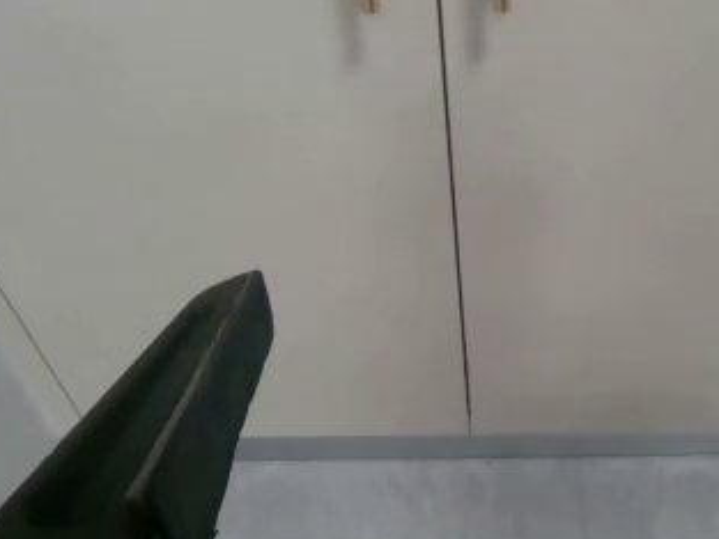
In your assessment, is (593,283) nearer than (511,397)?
Yes

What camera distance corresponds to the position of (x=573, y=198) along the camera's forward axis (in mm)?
578

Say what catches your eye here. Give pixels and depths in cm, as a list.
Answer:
- double cabinet doors (453, 136): 55.7 cm

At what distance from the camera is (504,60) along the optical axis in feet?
1.687

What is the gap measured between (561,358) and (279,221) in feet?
0.954

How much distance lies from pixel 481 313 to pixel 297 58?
27.0 centimetres

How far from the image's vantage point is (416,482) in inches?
33.79

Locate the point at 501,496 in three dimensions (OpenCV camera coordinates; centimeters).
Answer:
(16.2, 25.9, 82.2)

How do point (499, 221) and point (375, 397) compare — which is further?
point (375, 397)

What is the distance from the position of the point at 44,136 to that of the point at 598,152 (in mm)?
408

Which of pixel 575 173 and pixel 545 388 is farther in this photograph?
pixel 545 388

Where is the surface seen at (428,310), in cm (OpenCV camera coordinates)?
(6.4, 3.7, 67.2)

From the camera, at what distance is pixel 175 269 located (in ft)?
2.206

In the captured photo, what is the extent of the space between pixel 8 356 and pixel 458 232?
0.452 meters

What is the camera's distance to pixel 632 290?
0.628 metres

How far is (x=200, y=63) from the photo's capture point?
548 mm

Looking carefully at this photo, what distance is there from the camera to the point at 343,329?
698mm

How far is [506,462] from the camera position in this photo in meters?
0.859
